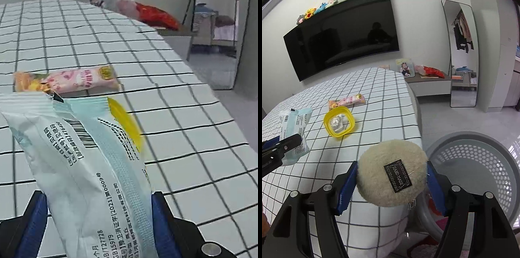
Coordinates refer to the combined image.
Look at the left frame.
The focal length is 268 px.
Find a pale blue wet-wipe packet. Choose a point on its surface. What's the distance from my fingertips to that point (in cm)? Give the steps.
Where the fingertips would meet: at (98, 199), depth: about 13.1 cm
Pale blue wet-wipe packet: at (94, 187), depth: about 10.7 cm
Forward = object depth - fingertip depth = 10.7 - 13.1 = -2.4 cm
Right of the fingertips: about -0.1 cm
Down from the fingertips: about -1.1 cm
Distance = sqrt(forward^2 + right^2 + down^2) = sqrt((-2.4)^2 + (-0.1)^2 + (-1.1)^2) = 2.6 cm
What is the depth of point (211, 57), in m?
1.537
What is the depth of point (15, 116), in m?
0.118
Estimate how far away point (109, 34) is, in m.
0.469
